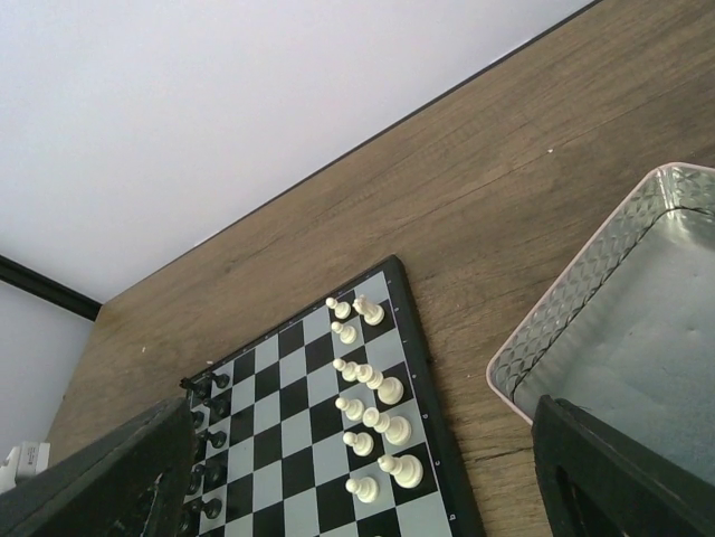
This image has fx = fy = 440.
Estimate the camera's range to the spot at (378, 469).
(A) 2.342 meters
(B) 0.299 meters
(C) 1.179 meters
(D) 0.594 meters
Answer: B
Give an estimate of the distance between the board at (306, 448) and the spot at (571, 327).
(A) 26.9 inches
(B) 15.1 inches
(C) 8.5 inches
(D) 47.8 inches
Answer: C
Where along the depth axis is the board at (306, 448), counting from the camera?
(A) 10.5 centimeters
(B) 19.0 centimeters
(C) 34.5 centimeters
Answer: C
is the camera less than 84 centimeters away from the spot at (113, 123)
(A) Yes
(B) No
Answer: A
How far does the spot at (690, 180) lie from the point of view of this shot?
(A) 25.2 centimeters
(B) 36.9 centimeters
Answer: A
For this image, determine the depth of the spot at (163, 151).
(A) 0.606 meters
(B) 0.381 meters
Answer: A
